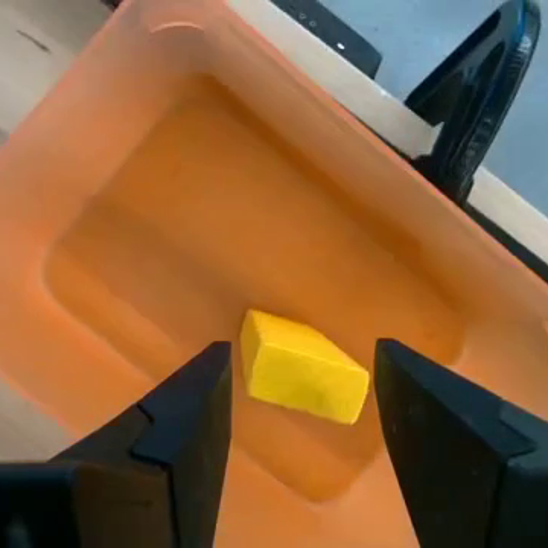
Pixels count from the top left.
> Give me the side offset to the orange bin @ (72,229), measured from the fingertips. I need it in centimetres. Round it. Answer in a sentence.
The left/right displacement of the orange bin @ (72,229) relative to the tool tip is 9 cm to the left.
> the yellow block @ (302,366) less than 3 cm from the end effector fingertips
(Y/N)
Y
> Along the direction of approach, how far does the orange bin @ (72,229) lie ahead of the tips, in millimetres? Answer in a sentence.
Counting only the direction the gripper points, the orange bin @ (72,229) is ahead of the jaw tips by 110 mm.
